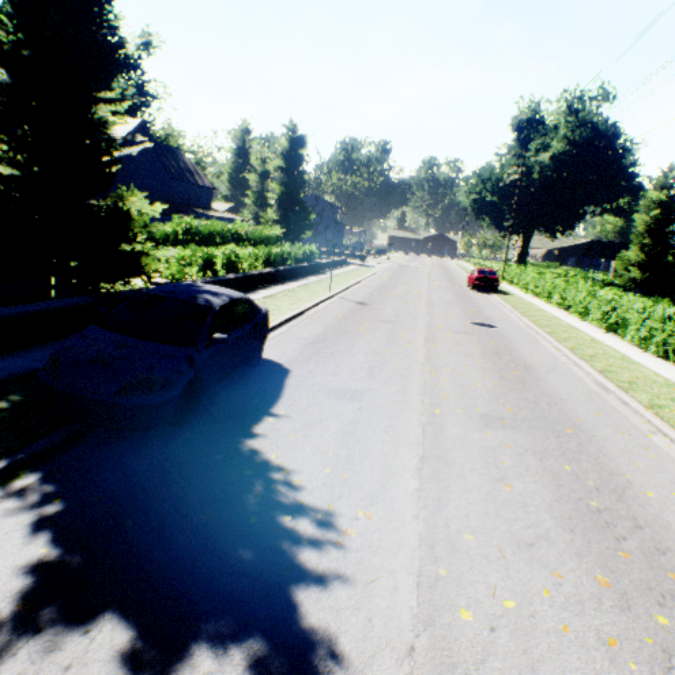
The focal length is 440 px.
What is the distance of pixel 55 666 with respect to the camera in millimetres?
2907

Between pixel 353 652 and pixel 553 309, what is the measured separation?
2519 centimetres

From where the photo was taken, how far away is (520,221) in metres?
57.1

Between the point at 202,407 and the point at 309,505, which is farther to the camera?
the point at 202,407

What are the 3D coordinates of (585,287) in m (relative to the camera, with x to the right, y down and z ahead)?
(12.93, -2.65, 22.76)

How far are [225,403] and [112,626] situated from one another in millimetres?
4139

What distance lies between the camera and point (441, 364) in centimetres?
1112

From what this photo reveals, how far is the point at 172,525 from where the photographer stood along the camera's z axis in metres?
4.28

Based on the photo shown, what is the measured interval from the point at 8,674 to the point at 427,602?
297 centimetres

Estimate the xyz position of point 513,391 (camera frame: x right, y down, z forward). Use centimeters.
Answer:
(384, 115, 964)

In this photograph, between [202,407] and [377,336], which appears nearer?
[202,407]

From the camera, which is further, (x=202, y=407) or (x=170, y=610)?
(x=202, y=407)

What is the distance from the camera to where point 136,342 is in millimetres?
6195

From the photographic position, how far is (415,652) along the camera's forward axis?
3317 mm

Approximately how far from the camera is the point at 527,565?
14.3 ft

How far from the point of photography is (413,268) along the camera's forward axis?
165 ft

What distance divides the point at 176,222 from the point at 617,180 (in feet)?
190

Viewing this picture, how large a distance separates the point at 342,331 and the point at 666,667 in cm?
1069

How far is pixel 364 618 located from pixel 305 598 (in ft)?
1.60

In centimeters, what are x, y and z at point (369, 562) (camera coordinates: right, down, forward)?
(29, 205, 413)

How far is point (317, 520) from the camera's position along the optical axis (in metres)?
4.62

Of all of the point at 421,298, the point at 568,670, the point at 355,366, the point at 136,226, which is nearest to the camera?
the point at 568,670

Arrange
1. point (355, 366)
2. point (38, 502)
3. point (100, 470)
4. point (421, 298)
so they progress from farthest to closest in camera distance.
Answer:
point (421, 298), point (355, 366), point (100, 470), point (38, 502)
